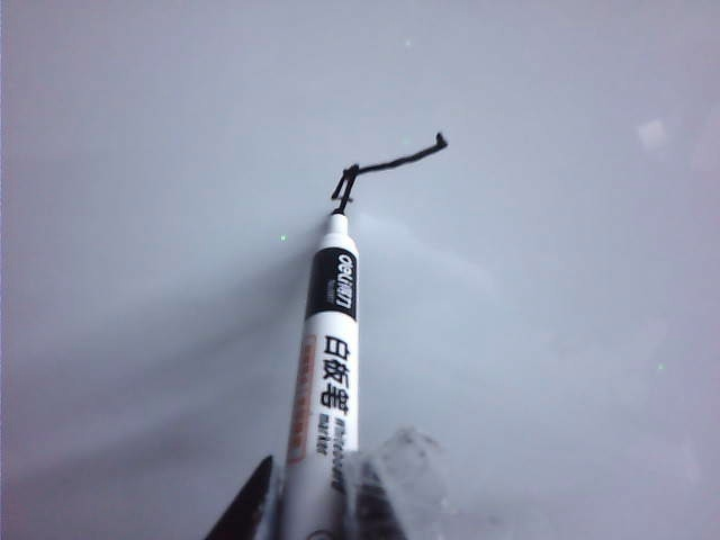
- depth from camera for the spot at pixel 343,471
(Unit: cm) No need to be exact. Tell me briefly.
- Close to 8 centimetres.
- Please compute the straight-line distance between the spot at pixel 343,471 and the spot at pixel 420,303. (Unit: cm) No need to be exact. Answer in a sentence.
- That's roughly 11 centimetres.
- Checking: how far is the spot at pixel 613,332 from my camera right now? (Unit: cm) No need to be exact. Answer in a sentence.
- It's roughly 16 centimetres from the lens.
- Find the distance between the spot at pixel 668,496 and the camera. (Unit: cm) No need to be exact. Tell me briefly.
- 17 centimetres, roughly.
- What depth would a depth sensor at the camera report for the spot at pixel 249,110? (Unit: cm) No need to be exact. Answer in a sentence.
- Its depth is about 19 centimetres.
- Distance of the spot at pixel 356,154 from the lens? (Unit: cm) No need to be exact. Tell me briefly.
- 18 centimetres, roughly.
